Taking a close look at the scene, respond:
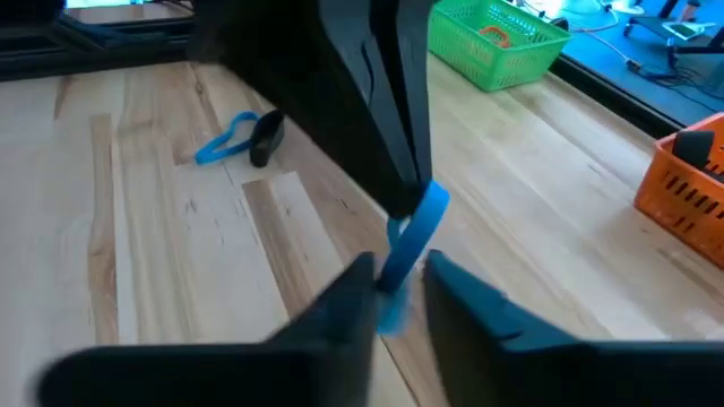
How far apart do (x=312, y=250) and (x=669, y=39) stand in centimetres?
355.1

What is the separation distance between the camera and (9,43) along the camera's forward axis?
1.157 ft

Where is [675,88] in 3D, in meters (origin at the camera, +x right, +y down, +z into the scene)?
(1.998, -0.745, 2.369)

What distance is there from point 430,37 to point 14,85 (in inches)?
17.56

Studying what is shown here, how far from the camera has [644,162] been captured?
35.1 cm

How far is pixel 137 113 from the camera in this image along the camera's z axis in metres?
0.34

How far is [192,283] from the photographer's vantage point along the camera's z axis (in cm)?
22.4

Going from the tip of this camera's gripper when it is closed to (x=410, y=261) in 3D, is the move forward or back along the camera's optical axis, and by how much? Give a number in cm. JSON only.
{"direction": "back", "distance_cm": 1.7}

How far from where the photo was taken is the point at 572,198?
30.7 centimetres

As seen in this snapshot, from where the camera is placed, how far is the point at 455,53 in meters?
0.43

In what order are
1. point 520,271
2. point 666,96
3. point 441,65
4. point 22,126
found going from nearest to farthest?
point 520,271 < point 22,126 < point 441,65 < point 666,96

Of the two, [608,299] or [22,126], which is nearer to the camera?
[608,299]

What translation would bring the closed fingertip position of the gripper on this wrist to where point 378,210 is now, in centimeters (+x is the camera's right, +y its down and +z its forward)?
(-0.4, -1.3, 16.9)

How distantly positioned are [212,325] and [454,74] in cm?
37.9

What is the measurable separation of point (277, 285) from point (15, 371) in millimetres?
132

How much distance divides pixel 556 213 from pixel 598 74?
241 millimetres

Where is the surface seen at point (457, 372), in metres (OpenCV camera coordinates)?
(0.018, 0.034, 0.074)

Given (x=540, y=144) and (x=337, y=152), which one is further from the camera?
(x=540, y=144)

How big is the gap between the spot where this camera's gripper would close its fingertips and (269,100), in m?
0.06

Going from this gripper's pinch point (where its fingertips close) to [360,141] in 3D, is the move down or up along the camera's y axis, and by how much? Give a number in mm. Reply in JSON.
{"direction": "up", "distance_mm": 36}

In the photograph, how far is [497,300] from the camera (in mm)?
73

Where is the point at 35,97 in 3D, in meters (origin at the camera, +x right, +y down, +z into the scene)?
(-0.312, -0.098, 0.340)

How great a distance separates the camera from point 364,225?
0.877ft

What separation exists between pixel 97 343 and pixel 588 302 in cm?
29.3

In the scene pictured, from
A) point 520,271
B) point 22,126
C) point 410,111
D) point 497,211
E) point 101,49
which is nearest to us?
point 410,111

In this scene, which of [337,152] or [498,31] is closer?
[337,152]

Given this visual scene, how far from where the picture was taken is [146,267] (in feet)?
0.75
